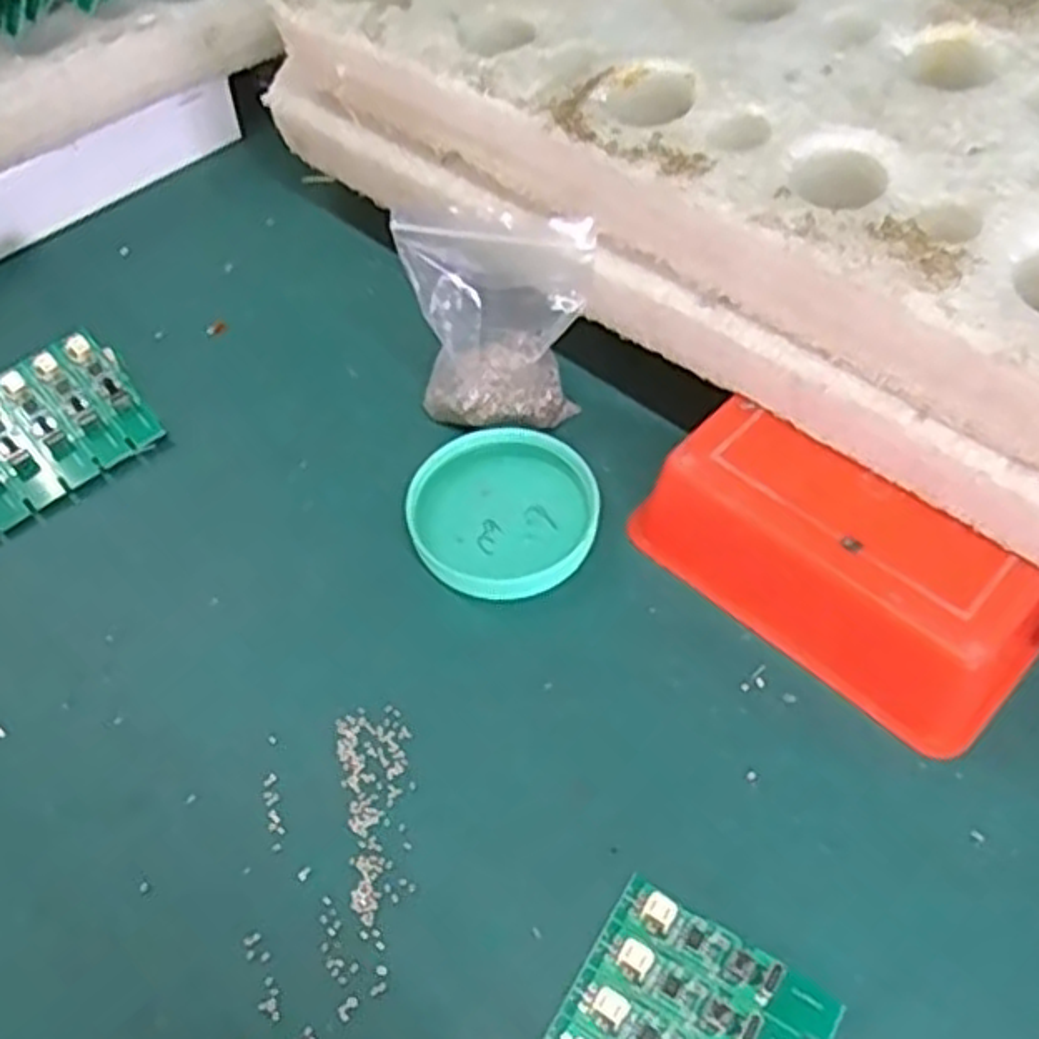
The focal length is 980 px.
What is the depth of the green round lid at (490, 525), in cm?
35.1
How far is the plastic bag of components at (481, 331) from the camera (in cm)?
35.1
